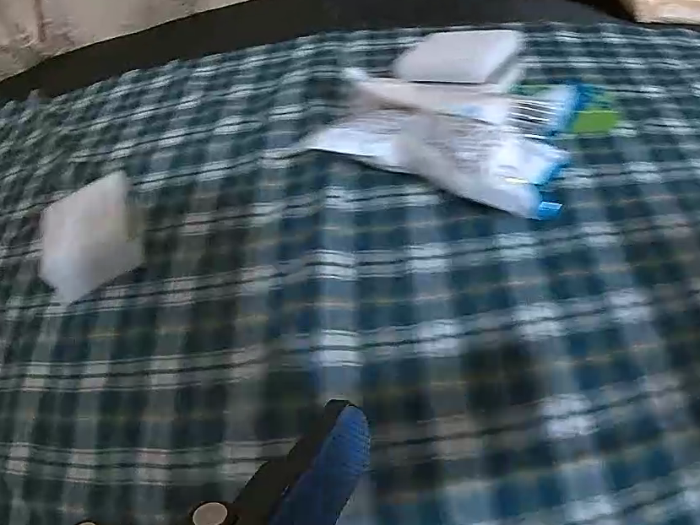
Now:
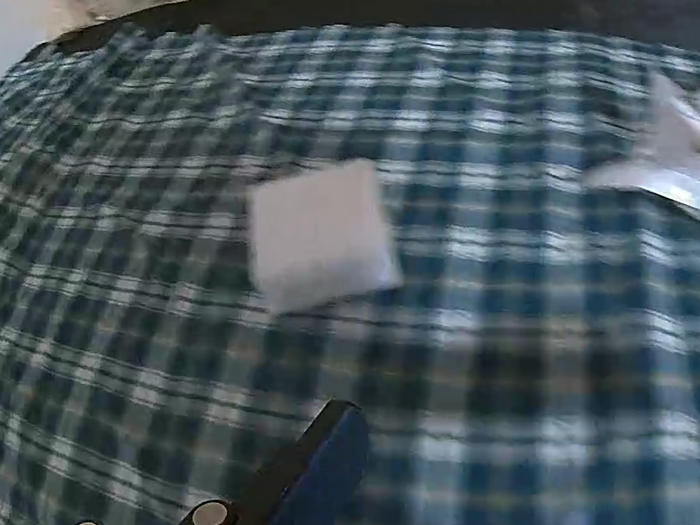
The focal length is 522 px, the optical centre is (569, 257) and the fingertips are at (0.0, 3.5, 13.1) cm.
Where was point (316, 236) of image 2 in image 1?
[76, 235]
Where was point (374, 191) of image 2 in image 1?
[122, 195]
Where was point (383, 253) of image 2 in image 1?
[127, 241]
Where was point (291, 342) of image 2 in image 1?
[76, 322]
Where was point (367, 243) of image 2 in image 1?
[111, 235]
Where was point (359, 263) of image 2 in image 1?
[106, 251]
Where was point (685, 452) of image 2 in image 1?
[340, 361]
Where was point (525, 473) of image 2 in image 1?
[217, 394]
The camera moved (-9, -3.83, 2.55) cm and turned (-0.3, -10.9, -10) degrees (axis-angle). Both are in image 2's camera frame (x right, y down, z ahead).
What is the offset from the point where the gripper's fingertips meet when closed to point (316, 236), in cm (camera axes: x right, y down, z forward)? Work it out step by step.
In image 1: (76, 235)
Lens distortion: too large to triangulate
Depth ≈ 16.3 cm
Right of the camera ≈ -8.7 cm
Down from the camera ≈ -0.7 cm
Offset = (right, down, depth) - fingertips = (-8.7, -0.7, 16.3) - (0.0, 3.5, 13.1) = (-8.7, -4.2, 3.2) cm
If I closed now, would that point be between the fingertips? no
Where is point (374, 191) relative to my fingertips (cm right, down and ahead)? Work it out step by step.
In image 1: (122, 195)
Lens distortion: too large to triangulate
Depth ≈ 17.8 cm
Right of the camera ≈ -7.1 cm
Down from the camera ≈ -2.4 cm
Offset = (right, down, depth) - fingertips = (-7.1, -2.4, 17.8) - (0.0, 3.5, 13.1) = (-7.1, -5.9, 4.7) cm
If I closed now, would that point be between the fingertips? no
